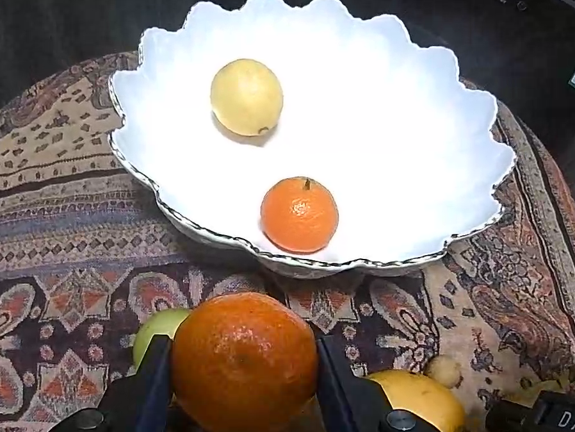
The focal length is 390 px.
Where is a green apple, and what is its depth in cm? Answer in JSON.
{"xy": [164, 320], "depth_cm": 18.7}
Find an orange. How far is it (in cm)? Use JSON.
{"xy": [242, 355], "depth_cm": 10.0}
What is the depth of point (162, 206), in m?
0.189
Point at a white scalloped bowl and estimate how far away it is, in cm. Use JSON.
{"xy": [381, 121], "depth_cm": 30.5}
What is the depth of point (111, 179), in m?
0.280
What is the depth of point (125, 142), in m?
0.217
